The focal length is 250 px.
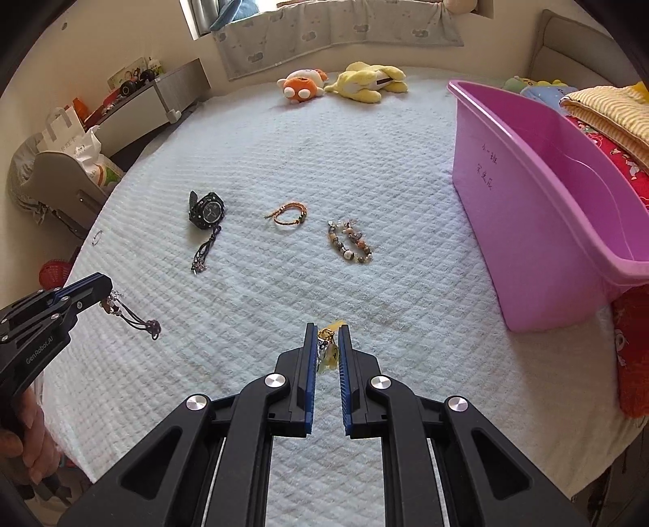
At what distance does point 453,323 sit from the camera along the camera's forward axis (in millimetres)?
261

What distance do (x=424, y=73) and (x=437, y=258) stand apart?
102.0 cm

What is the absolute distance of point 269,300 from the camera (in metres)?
0.311

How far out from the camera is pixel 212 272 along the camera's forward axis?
1.143 feet

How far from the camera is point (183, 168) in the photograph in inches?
21.62

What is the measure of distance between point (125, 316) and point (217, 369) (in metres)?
0.233

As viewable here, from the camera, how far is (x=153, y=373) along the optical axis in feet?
0.895

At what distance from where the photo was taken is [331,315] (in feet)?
0.947

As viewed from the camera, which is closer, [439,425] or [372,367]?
[439,425]

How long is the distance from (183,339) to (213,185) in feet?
1.100

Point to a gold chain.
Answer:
(329,349)

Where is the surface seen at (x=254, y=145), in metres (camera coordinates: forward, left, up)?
(0.530, 0.176, 0.320)

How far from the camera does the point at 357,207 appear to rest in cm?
37.2

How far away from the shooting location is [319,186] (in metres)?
0.411

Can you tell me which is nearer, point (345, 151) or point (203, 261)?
point (203, 261)

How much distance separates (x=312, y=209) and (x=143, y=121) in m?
0.913

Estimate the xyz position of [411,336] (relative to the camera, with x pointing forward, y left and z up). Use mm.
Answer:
(261, -95, -67)

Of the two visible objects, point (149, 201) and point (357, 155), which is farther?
point (149, 201)
